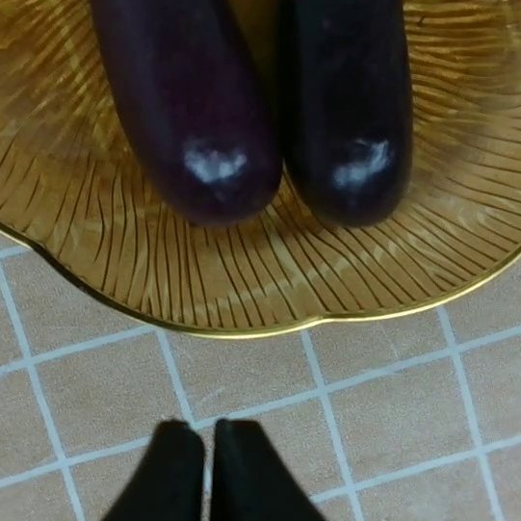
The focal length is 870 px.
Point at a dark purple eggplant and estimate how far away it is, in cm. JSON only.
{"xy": [196, 117], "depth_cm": 25.3}
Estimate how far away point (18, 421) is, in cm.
30.6
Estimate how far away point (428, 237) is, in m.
0.281
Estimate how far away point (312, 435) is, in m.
0.308
